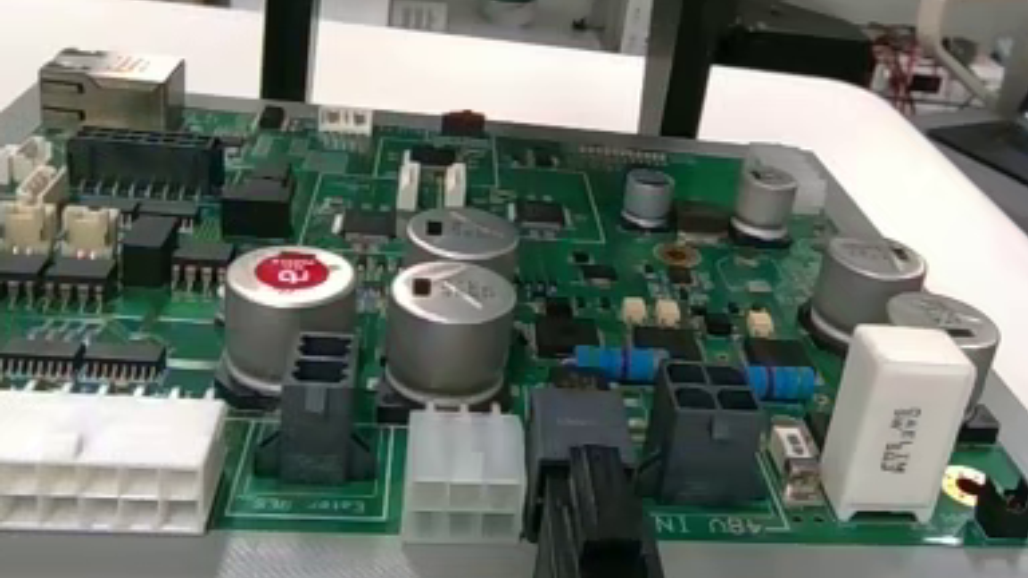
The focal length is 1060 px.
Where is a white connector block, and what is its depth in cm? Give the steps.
Position in the image: (95, 458)
Edge pixels: (112, 394), (112, 531)
Size in pixels = 531 − 394 = 137 px
Physical size ≈ 1.6 cm
Distance = focal length × physical size ÷ size in pixels = 1060 × 1.6 ÷ 137 = 12.4 cm
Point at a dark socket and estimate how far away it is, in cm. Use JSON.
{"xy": [571, 426], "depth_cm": 13.4}
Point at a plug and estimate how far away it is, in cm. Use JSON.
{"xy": [592, 555], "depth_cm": 11.4}
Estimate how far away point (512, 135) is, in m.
0.265
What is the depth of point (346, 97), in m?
0.689
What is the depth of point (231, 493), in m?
0.132
